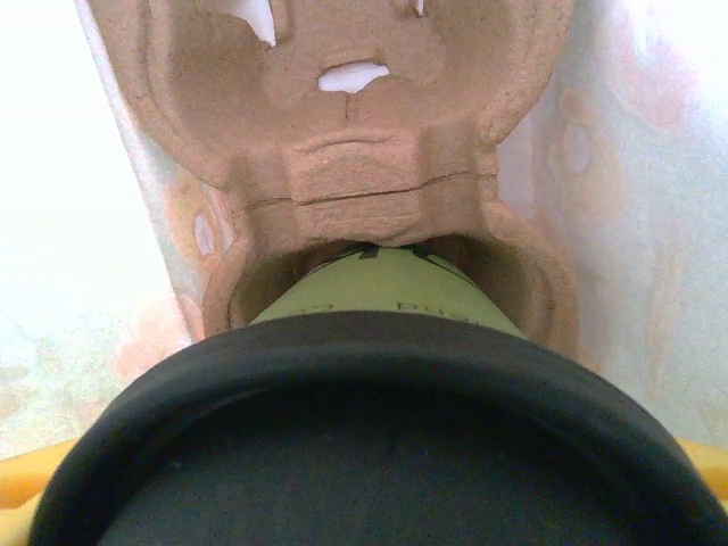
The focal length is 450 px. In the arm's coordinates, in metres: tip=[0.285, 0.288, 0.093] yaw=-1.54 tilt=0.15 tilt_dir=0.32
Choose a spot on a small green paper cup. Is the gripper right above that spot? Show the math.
Small green paper cup: pixel (381, 290)
Spot straight below the gripper: (373, 300)
Gap right in the picture ~ 0.003 m
Gap up in the picture ~ 0.031 m
Picture right, in the arm's axes = (cos(yaw), sin(yaw)) = (cos(-1.54), sin(-1.54)) = (0.031, -1.000)
Picture up, in the arm's axes = (-sin(yaw), cos(yaw)) = (1.000, 0.031)
Move = gap right * picture right + gap up * picture up = 0.003 * (0.031, -1.000) + 0.031 * (1.000, 0.031) = (0.031, -0.002) m
Goal = tip + move = (0.285, 0.288) + (0.031, -0.002) = (0.316, 0.286) m
Length of the move = sqrt(0.031**2 + (-0.002)**2) = 0.031 m
Lined up (within 0.02 m)? 0.031 >= 0.02, so no
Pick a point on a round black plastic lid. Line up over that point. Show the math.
Round black plastic lid: pixel (364, 445)
Spot straight below the gripper: (373, 300)
Gap right in the picture ~ 0.001 m
Gap up in the picture ~ 0.024 m (measured in the arm's xy plane; from this camera angle, the point appears below the landing spot)
Picture right, in the arm's axes = (cos(yaw), sin(yaw)) = (cos(-1.54), sin(-1.54)) = (0.031, -1.000)
Picture up, in the arm's axes = (-sin(yaw), cos(yaw)) = (1.000, 0.031)
Move = gap right * picture right + gap up * picture up = 0.001 * (0.031, -1.000) + 0.024 * (1.000, 0.031) = (0.024, 0.000) m
Goal = tip + move = (0.285, 0.288) + (0.024, 0.000) = (0.309, 0.288) m
Length of the move = sqrt(0.024**2 + 0.000**2) = 0.024 m
Lined up before moving (within 0.02 m)? 0.024 >= 0.02, so no
